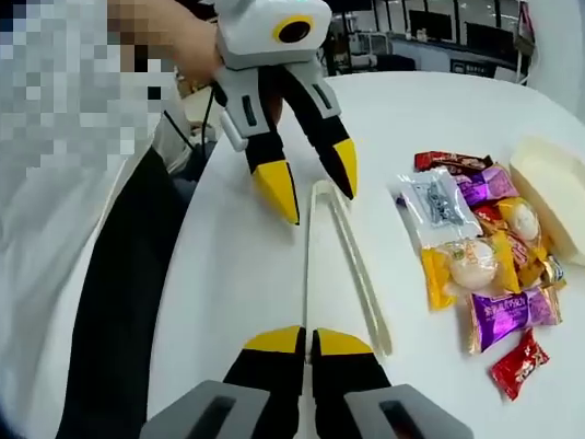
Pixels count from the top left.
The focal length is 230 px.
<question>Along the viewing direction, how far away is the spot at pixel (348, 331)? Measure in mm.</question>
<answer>126 millimetres</answer>
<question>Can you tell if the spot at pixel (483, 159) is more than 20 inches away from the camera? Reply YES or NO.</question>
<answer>NO</answer>
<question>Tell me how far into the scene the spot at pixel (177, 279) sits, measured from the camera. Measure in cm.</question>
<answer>18.5 centimetres</answer>
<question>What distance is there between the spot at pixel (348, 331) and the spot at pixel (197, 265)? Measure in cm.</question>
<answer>13.8 centimetres</answer>
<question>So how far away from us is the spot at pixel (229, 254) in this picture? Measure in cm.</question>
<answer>19.3 centimetres</answer>
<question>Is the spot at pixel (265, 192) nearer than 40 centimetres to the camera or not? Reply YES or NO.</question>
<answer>YES</answer>
